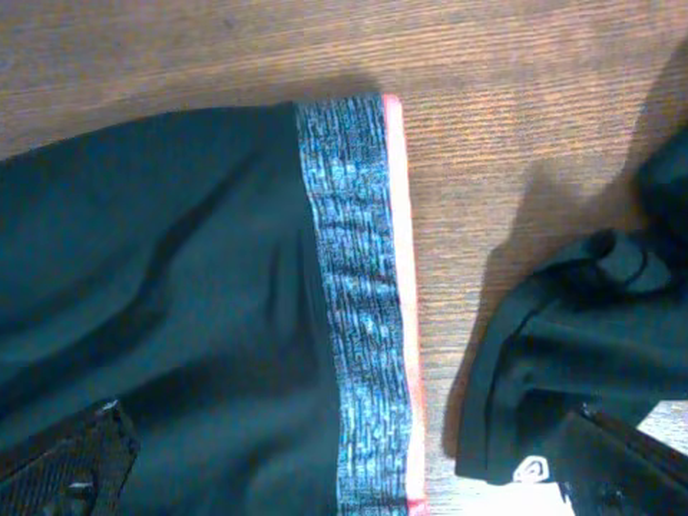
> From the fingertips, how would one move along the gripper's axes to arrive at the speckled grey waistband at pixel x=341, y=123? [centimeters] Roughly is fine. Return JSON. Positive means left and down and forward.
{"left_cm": 0, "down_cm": -4, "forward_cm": 14}
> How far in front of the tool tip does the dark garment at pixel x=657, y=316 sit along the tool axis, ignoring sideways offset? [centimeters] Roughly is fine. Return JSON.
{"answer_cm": 9}
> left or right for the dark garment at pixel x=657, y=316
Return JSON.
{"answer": "right"}
